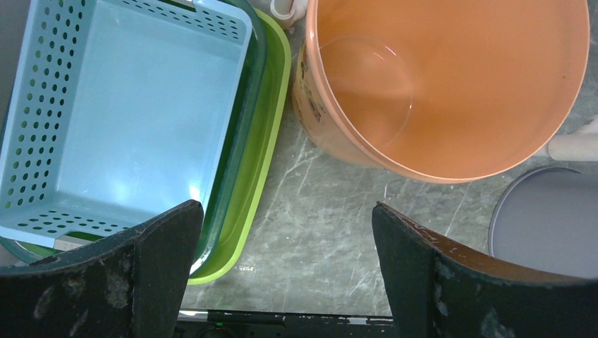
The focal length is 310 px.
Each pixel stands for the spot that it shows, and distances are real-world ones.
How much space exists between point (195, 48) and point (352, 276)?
1.328 feet

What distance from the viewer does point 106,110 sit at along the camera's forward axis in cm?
38.7

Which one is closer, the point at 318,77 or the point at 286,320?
the point at 318,77

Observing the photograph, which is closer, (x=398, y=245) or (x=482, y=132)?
(x=398, y=245)

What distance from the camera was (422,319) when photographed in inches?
3.49

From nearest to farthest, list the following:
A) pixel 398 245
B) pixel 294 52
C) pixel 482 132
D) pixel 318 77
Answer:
pixel 398 245, pixel 318 77, pixel 482 132, pixel 294 52

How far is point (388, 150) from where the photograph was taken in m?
0.468

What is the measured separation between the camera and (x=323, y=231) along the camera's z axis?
0.476m

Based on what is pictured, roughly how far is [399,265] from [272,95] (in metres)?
0.317

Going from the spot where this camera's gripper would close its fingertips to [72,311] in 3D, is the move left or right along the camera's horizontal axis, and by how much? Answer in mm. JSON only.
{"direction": "left", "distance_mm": 43}

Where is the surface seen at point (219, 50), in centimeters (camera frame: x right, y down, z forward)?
(-10.2, -15.7, 39.5)

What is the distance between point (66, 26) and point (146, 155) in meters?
0.166

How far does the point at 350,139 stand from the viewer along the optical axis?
0.236 m

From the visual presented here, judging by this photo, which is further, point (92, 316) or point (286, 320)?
point (286, 320)

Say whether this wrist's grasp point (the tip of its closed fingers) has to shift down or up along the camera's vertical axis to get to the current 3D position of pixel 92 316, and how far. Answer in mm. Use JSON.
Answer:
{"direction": "down", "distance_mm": 17}

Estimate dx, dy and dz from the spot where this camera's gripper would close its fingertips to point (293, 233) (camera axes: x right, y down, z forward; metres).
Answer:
(-0.002, 0.079, 0.320)

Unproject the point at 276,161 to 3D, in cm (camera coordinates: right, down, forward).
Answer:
(-3.3, -1.4, 46.2)

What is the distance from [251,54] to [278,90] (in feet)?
0.183

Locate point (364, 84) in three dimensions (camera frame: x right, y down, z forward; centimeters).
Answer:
(10.5, -13.6, 47.8)

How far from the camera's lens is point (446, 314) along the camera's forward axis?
0.246 ft

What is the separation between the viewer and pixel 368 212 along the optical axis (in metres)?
0.486

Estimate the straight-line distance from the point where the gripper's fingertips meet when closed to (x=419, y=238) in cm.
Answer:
7.0

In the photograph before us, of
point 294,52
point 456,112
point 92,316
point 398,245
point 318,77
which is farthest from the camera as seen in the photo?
point 294,52

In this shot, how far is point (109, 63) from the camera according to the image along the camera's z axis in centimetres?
38.0

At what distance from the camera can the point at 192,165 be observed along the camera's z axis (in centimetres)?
41.0

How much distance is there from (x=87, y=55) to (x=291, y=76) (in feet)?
0.856

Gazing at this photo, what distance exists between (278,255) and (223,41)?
31.4cm
